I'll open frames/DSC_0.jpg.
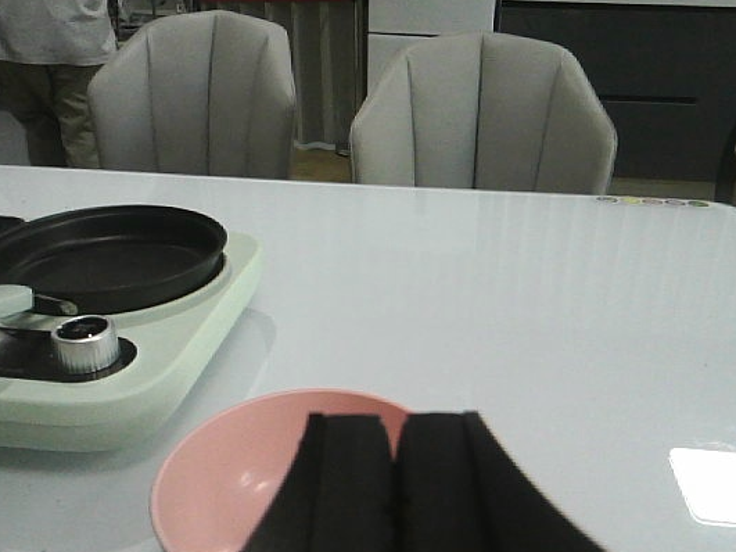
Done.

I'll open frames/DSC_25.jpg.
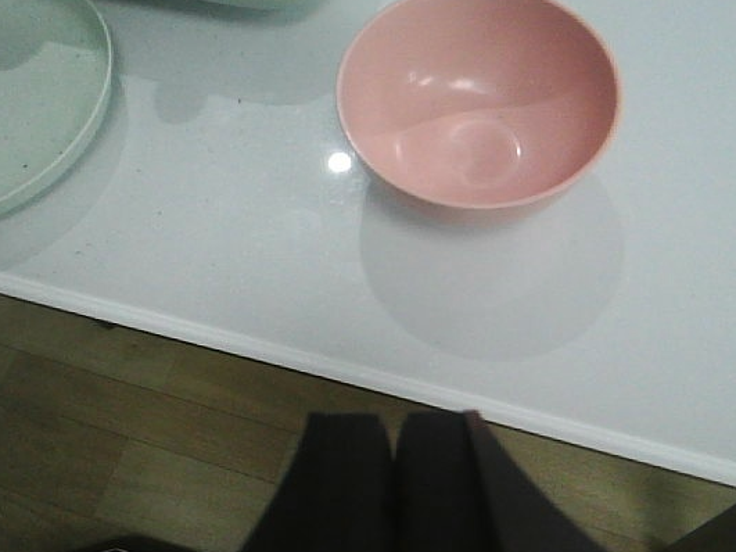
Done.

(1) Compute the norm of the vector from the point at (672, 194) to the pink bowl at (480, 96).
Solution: Roughly 11.7cm.
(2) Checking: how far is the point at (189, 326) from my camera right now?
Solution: Roughly 34.6cm.
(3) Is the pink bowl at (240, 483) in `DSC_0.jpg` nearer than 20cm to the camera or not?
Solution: No.
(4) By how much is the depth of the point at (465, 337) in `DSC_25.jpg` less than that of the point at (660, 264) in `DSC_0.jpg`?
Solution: 34.9cm.
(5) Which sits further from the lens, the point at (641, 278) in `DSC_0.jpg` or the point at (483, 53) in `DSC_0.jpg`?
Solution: The point at (483, 53) in `DSC_0.jpg`.
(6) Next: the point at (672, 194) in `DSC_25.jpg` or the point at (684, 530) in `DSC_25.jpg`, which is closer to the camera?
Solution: The point at (672, 194) in `DSC_25.jpg`.
